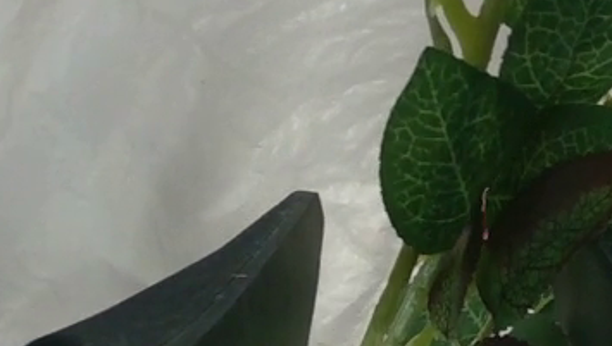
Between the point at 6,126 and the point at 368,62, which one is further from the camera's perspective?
the point at 6,126

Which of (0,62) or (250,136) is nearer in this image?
(250,136)

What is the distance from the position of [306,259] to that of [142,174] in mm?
260

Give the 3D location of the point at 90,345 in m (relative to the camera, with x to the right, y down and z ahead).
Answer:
(-0.021, 0.017, 0.079)

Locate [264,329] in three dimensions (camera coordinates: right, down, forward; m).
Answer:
(-0.005, 0.020, 0.102)

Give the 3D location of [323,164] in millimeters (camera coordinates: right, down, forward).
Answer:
(9, -4, 350)

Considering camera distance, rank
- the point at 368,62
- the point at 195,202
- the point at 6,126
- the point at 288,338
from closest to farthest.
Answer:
1. the point at 288,338
2. the point at 368,62
3. the point at 195,202
4. the point at 6,126

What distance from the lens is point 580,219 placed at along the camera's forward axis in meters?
0.115

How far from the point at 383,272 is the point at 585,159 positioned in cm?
23.0

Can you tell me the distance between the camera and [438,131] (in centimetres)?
12.1

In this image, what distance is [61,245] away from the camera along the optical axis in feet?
1.283

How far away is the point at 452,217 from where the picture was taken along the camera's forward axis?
4.99 inches

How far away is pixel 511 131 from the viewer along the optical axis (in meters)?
0.123

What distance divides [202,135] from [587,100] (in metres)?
0.262

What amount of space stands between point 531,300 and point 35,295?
320 mm

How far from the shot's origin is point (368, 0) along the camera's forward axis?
0.339m

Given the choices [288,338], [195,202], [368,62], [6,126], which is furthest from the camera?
[6,126]

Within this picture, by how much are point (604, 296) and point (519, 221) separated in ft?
0.100

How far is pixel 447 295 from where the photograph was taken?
13.6cm

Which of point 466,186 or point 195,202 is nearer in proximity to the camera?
point 466,186

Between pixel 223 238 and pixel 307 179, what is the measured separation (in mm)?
50

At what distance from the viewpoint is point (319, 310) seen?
0.354 m

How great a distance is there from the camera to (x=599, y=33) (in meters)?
0.115
